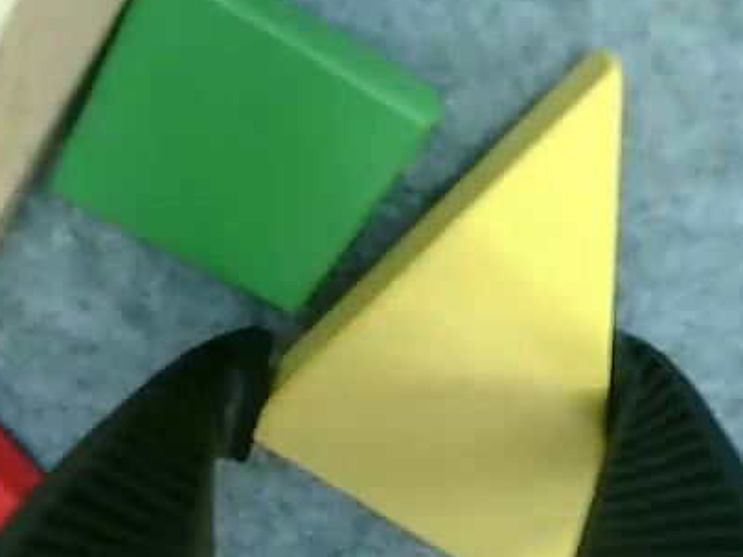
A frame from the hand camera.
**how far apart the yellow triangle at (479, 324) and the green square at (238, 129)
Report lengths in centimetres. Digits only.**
3.7

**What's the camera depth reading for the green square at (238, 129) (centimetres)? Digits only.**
9.3

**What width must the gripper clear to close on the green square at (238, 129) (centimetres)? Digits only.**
3.4

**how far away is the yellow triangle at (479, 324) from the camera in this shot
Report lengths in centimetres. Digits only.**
9.9

